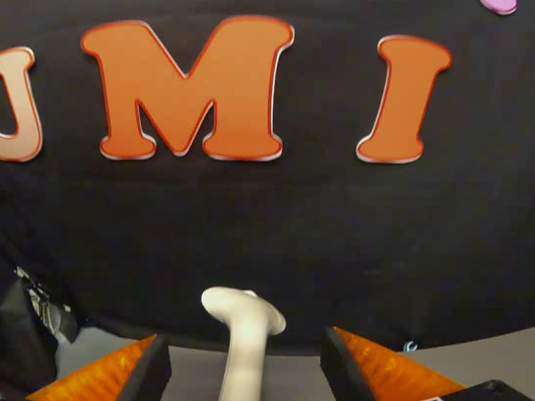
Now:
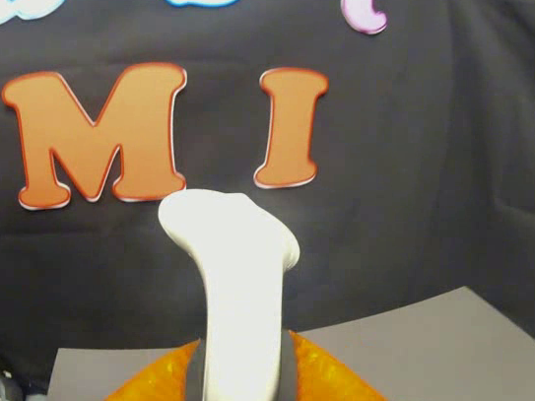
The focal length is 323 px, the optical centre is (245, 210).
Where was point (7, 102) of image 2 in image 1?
[87, 51]
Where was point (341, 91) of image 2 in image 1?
[463, 70]
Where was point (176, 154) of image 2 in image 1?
[275, 115]
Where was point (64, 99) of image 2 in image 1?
[152, 49]
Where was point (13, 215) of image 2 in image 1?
[93, 162]
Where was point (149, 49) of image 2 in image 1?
[250, 0]
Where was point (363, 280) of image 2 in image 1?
[439, 266]
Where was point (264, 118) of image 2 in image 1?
[378, 87]
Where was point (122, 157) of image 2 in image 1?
[215, 113]
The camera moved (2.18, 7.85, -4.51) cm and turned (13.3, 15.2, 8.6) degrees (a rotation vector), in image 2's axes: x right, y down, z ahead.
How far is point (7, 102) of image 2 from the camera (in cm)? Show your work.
Same point in image 1: (87, 51)
Lens distortion: too large to triangulate
Depth by eye ≈ 50.5 cm
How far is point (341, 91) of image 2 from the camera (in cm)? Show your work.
Same point in image 1: (463, 70)
Lens distortion: too large to triangulate
Depth by eye ≈ 73.6 cm
